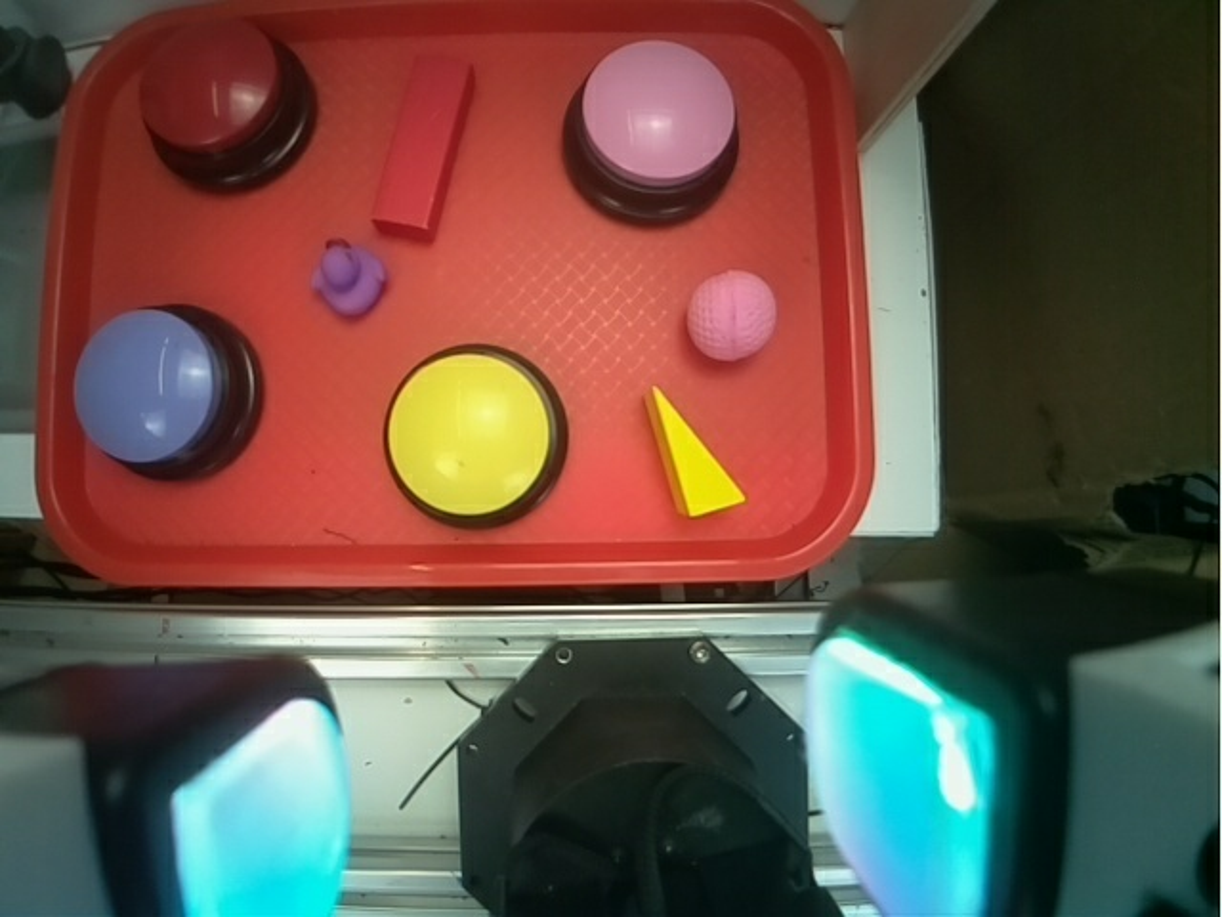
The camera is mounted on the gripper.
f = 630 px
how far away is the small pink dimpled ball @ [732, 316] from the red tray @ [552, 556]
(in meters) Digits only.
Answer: 0.137
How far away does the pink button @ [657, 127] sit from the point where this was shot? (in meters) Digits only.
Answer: 0.279
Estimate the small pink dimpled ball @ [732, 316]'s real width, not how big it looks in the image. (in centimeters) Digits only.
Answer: 4.0
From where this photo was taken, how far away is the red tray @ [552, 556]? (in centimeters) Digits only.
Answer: 29.9
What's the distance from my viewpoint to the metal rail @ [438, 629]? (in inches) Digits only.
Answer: 11.8
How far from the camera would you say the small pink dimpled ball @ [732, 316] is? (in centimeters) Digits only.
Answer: 27.6
